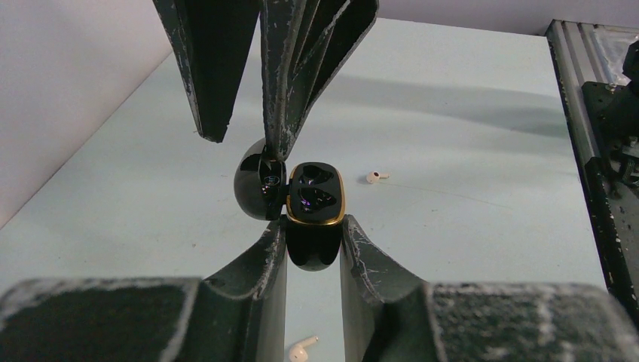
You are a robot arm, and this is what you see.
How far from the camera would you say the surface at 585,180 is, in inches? 17.1 in
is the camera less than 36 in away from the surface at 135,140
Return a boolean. True
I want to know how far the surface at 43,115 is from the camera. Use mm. 436 mm
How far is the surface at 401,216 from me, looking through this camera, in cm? 40.0 cm
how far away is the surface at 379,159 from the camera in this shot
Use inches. 17.9 in
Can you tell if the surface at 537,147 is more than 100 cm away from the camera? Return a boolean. False
